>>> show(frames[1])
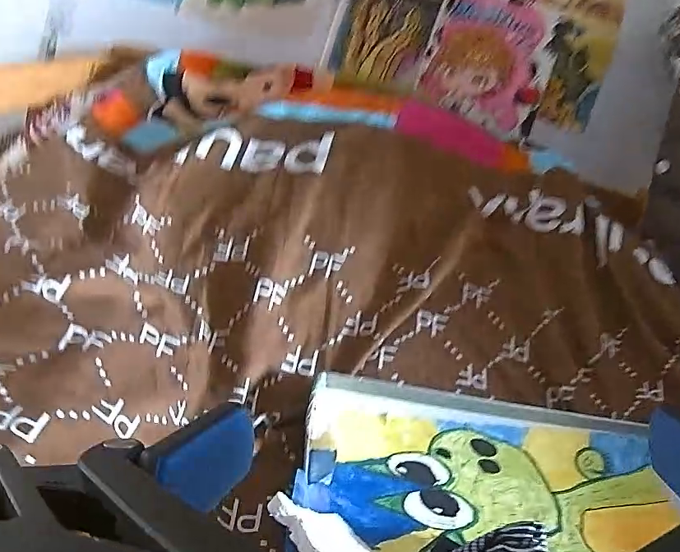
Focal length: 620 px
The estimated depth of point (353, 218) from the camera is 66.6 centimeters.
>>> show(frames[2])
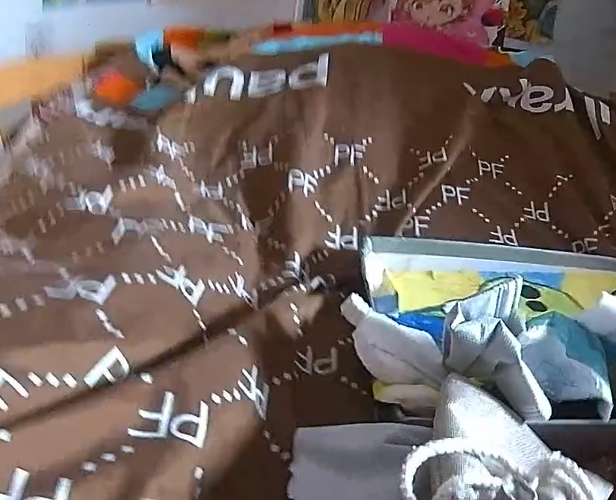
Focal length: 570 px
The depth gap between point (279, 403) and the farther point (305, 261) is 17.9 centimeters.
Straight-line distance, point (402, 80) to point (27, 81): 49.9 centimeters.
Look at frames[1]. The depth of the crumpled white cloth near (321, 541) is 31.4 centimeters.
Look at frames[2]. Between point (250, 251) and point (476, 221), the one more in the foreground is point (250, 251).
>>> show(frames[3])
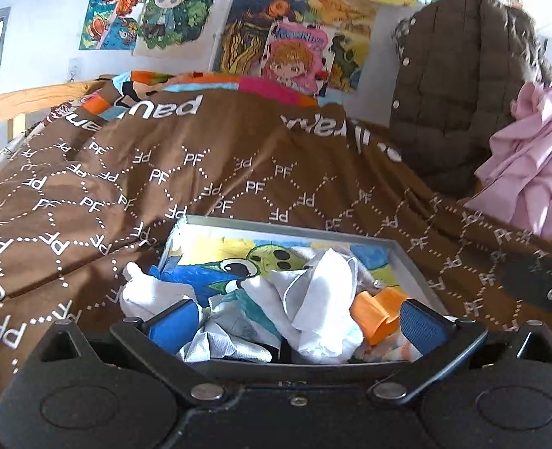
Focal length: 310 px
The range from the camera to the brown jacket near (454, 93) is 66.6 centimeters.
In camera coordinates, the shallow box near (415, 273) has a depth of 43.1 centimeters.
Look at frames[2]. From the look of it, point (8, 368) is 21.0 centimeters from the camera.
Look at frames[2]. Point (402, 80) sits 70.5 centimeters from the camera.
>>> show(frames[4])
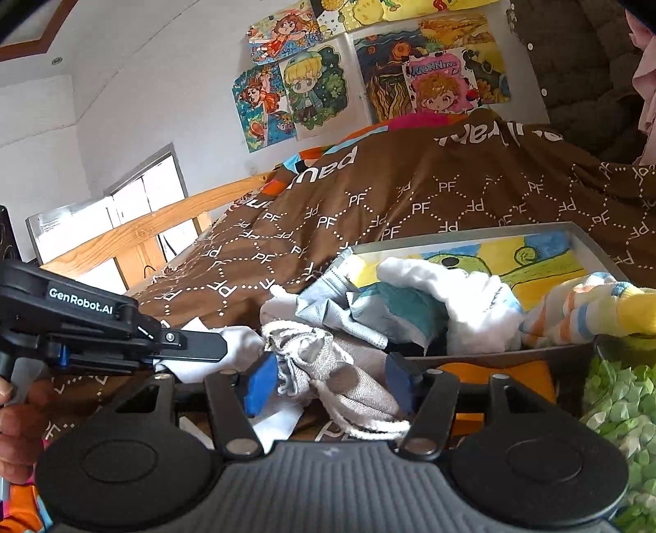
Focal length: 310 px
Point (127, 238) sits 52.4 centimeters from the camera.
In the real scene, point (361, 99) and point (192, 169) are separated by 92.5 centimeters, point to point.
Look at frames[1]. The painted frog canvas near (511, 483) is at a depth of 48.2 centimeters.
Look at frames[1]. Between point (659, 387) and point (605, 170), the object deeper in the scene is point (605, 170).
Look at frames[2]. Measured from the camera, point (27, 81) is 69.3 centimeters away.
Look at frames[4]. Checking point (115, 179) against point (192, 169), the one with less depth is point (192, 169).
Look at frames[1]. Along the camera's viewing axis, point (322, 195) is 67.2 centimeters out.
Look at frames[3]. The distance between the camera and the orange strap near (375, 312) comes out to 28.9 centimeters.
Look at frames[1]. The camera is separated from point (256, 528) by 37.4 centimeters.
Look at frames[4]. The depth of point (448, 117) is 60.8 centimeters.
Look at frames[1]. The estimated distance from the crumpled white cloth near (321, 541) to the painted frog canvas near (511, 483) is 22.9 centimeters.
